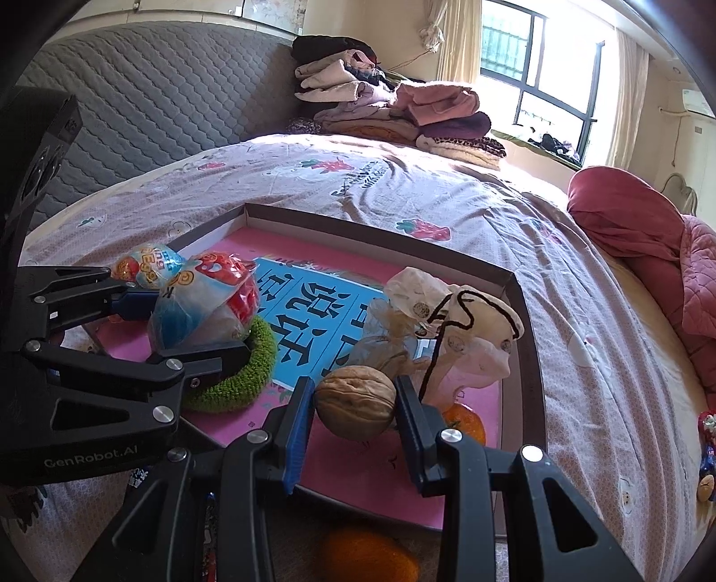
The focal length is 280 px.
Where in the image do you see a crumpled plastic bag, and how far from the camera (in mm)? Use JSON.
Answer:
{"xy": [448, 327], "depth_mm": 118}

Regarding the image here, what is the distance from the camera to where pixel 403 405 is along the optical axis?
0.096m

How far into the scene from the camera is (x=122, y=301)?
4.30 inches

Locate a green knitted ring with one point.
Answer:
(251, 363)

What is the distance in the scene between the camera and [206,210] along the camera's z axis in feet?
0.996

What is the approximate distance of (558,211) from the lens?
1.526 ft

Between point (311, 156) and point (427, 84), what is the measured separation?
2.461 ft

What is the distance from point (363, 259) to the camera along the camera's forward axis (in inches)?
10.26

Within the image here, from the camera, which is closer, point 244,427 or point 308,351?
point 244,427

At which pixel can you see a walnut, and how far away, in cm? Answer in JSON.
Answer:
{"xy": [356, 401], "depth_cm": 9.9}

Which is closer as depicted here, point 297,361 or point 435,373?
point 435,373

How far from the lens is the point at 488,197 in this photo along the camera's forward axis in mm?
474

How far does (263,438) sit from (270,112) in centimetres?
128.8

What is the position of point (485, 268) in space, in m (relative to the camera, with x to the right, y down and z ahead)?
(0.122, -0.042, 0.236)

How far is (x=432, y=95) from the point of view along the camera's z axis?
2.671ft

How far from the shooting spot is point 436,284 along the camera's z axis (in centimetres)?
14.2

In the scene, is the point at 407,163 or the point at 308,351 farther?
the point at 407,163

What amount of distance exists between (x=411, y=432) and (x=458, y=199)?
46.7 centimetres

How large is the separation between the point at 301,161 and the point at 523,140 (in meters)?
2.548

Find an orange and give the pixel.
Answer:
[466, 423]

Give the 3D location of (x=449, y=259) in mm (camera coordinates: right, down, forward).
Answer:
(89, -51, 245)
